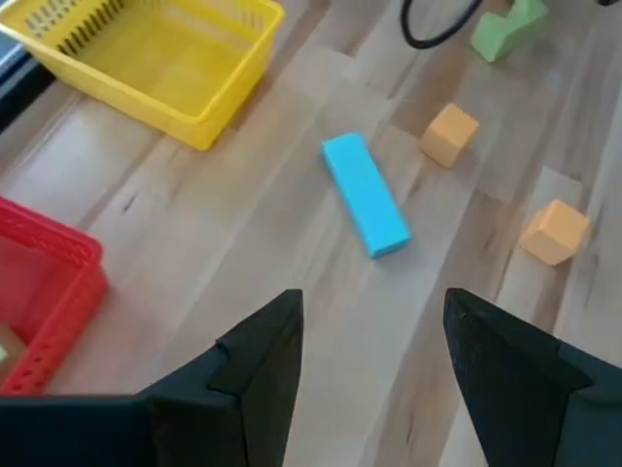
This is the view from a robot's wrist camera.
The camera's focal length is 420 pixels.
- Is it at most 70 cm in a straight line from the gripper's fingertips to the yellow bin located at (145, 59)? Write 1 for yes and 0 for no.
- 1
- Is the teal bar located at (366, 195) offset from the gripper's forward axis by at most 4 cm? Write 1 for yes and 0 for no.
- 1
